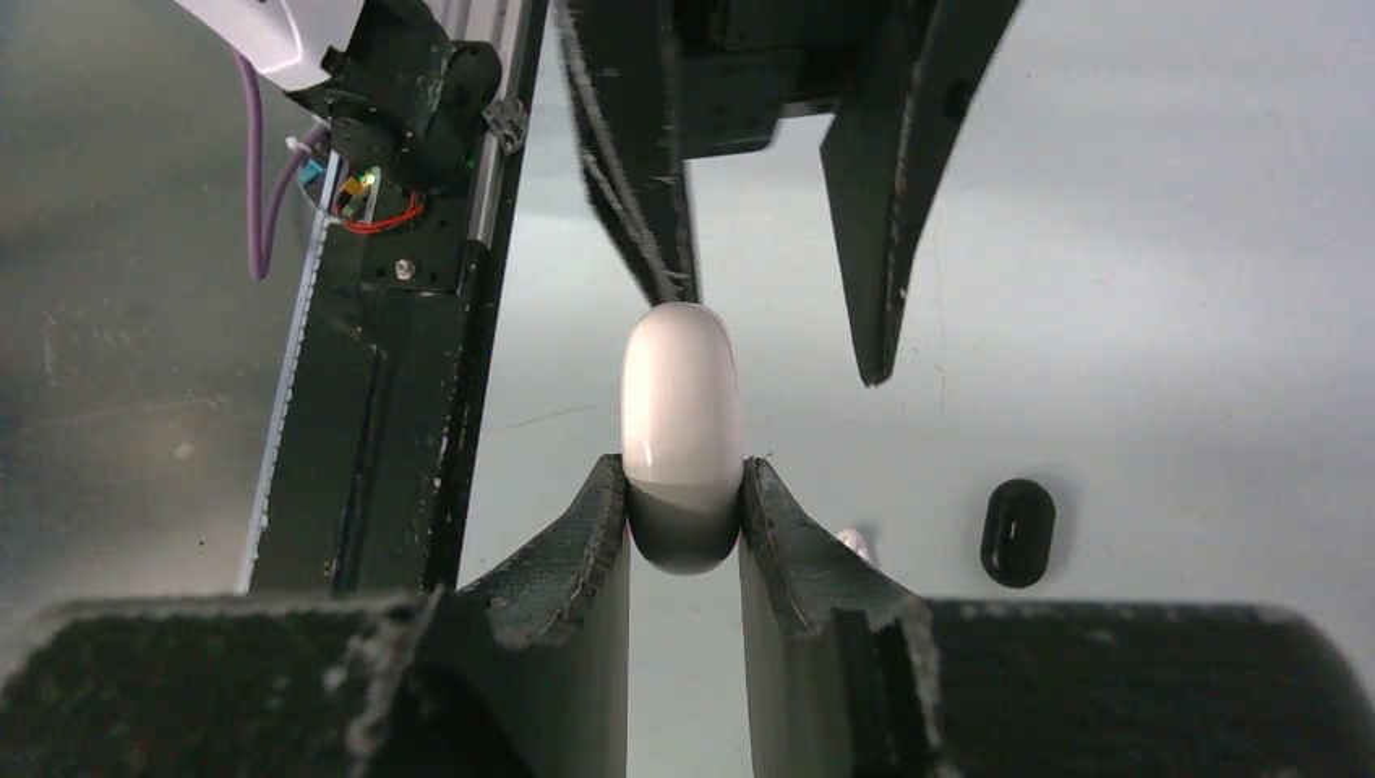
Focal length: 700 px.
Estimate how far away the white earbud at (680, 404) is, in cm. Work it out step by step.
Real span ≈ 5.1 cm
Endpoints: (676, 303), (688, 572)
Span in the image = sqrt((688 - 676)^2 + (572 - 303)^2) = 269 px
Distance = focal length * real span / span in the image = 700 * 5.1 / 269 = 13.3 cm
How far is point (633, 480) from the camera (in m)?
0.125
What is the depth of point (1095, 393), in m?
0.457
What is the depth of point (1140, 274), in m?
0.470
